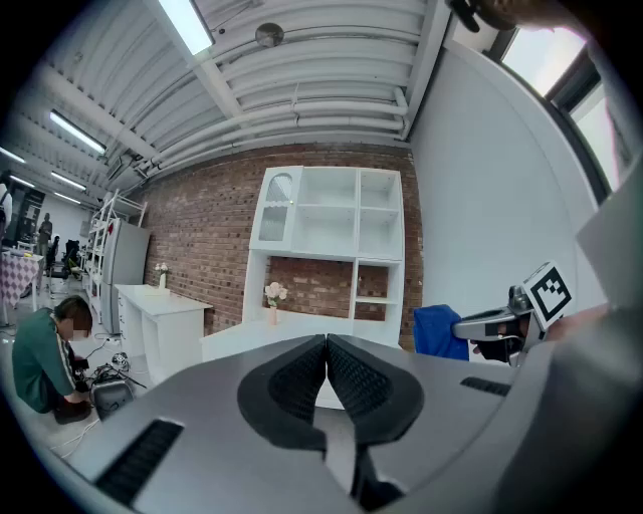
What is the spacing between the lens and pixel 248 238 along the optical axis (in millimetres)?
1321

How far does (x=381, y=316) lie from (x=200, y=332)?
1.580 m

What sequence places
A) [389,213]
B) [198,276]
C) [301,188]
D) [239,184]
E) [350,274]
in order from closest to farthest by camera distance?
[389,213], [301,188], [350,274], [198,276], [239,184]

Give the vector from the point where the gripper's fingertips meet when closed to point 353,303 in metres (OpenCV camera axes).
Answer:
(0.162, 0.217, 0.764)

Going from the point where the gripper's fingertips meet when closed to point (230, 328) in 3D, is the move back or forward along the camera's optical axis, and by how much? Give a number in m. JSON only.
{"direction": "forward", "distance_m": 0.656}

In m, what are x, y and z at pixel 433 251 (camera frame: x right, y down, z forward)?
(0.835, -0.053, 1.021)

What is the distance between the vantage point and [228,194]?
142.8 cm

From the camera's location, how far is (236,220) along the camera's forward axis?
1365mm

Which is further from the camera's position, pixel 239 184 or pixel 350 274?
pixel 239 184

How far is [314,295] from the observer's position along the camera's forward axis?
1.194 meters

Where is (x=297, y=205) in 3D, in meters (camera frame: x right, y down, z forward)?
(-0.180, -0.360, 0.987)

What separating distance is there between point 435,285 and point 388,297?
0.371 m

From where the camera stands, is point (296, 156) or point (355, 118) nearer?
point (355, 118)

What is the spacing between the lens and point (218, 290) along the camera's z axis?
1277mm

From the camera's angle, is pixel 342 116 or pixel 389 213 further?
pixel 342 116

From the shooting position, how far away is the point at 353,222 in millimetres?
1164

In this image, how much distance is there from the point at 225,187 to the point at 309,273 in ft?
4.536

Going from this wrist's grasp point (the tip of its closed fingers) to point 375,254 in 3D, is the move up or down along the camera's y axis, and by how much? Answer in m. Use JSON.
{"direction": "up", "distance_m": 0.077}

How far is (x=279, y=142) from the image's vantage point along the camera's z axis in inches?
57.18

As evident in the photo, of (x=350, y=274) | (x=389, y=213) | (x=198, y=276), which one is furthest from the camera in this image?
(x=198, y=276)

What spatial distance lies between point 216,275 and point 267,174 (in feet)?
3.471

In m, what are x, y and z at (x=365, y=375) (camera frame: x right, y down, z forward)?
(0.020, 0.058, 0.063)

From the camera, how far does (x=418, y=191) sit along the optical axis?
4.079ft

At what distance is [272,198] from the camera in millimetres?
1001

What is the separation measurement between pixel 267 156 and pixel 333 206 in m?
1.176

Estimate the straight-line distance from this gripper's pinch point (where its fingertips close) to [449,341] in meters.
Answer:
0.234

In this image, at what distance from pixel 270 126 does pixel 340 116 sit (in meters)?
0.682
